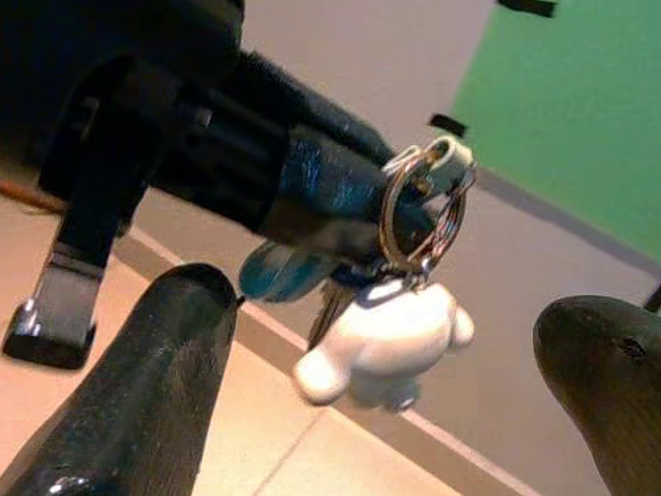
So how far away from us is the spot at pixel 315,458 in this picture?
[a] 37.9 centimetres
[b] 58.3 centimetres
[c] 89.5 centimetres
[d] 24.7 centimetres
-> c
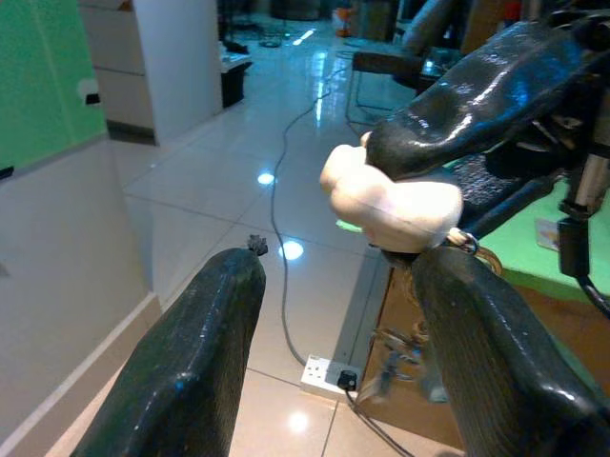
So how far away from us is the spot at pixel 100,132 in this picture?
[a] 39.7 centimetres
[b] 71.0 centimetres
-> b
